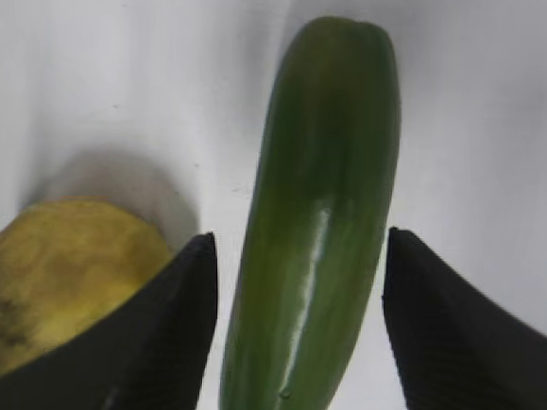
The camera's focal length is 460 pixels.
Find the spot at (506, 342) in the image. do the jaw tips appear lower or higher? higher
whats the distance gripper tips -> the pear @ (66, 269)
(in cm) 7.1
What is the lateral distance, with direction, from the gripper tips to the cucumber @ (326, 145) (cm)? right 0.8
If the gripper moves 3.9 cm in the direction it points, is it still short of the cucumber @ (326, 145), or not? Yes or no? no
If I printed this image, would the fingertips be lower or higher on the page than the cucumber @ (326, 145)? lower
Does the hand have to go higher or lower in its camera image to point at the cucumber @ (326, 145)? up
